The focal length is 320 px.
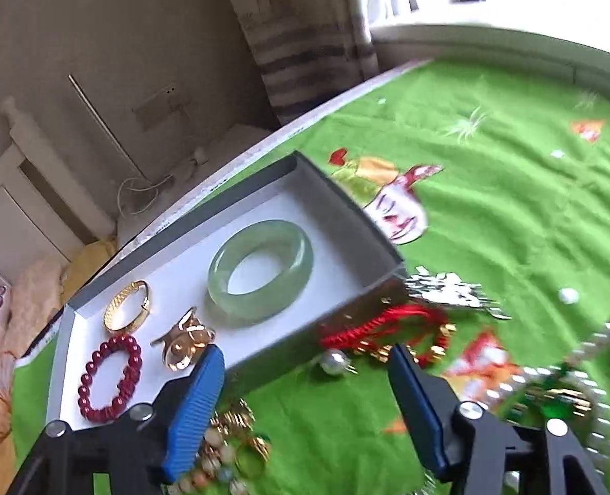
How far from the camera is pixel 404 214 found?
0.716 ft

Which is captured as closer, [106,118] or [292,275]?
[292,275]

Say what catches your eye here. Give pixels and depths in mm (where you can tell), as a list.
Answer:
- green bangle (262, 269)
- grey box (358, 225): 198 mm
- dark red bead bracelet (110, 384)
- red cord bracelet (379, 330)
- gold bracelet (128, 305)

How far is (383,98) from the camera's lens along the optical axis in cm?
37.5

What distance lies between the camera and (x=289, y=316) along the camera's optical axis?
0.19 m

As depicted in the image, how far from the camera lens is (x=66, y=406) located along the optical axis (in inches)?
7.41

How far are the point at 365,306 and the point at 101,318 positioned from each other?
10.38 inches

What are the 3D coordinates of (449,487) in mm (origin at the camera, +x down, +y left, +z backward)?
(101, -62, -96)

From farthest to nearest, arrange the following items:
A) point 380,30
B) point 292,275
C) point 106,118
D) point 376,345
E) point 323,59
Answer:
point 106,118
point 323,59
point 380,30
point 292,275
point 376,345

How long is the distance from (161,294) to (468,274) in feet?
0.78

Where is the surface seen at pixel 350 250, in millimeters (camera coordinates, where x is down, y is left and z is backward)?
(2, -30, -209)

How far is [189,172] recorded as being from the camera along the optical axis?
2.775 ft

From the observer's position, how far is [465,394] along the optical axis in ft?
0.40

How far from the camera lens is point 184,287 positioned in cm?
24.9

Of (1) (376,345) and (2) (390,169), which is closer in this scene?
(1) (376,345)

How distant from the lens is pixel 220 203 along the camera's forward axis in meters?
0.28

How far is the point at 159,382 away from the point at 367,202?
0.20 metres

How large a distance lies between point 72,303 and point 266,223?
0.777 feet
